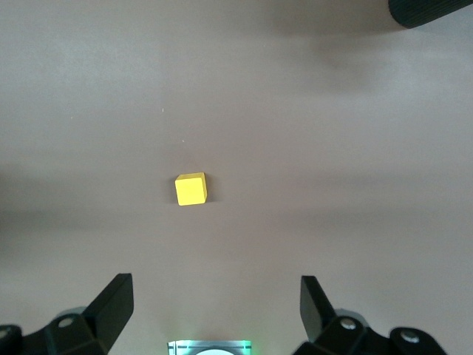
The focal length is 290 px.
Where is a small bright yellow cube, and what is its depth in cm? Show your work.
Position in the image: (191, 188)
Edge pixels: (189, 174), (192, 204)
Apparent size = √((192 - 189)² + (204 - 174)²) = 30 px
True size ≈ 5.6 cm
Distance = focal length · true size / apparent size = 290 · 5.6 / 30 = 54.1 cm
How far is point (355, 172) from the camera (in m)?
0.573
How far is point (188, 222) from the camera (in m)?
0.595
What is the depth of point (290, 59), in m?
0.518
